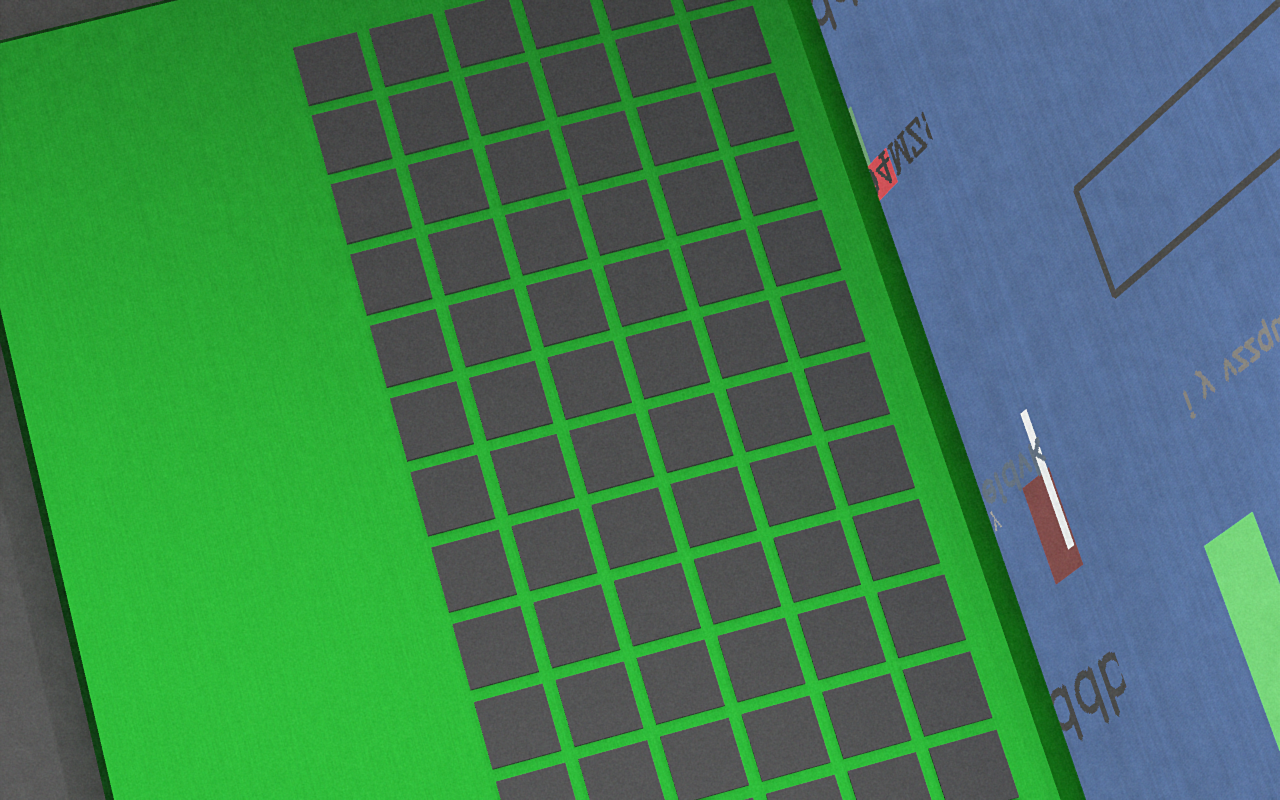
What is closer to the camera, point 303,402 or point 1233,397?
point 1233,397

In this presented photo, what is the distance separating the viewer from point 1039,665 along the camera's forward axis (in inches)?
28.03

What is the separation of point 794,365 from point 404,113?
0.113 metres

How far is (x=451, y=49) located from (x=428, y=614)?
0.144 m

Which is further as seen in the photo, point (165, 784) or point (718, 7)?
point (718, 7)

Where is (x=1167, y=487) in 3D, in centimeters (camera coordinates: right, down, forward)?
(11.1, 1.8, 66.8)

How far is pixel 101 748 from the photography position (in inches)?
27.98

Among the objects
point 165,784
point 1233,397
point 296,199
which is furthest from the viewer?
point 296,199

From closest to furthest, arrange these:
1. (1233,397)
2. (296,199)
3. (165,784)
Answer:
(1233,397) < (165,784) < (296,199)

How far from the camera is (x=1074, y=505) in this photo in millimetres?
696

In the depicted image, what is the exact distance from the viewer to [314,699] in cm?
71.5

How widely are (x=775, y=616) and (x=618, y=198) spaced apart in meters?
0.110

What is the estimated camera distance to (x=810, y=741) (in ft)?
2.336

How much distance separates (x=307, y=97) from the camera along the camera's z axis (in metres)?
0.769

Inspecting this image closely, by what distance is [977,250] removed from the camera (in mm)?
720

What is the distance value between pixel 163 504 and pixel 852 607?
160mm

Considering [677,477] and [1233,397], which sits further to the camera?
[677,477]

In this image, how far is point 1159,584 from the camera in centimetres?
67.3

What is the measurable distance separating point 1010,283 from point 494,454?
0.411 feet

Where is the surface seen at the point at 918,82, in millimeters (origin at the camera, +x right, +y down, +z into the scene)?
(64, -73, 735)

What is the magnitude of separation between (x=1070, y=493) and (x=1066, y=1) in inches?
4.21

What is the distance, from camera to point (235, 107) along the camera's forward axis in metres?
0.769

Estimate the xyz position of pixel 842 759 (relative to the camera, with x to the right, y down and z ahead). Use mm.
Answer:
(45, 80, 712)
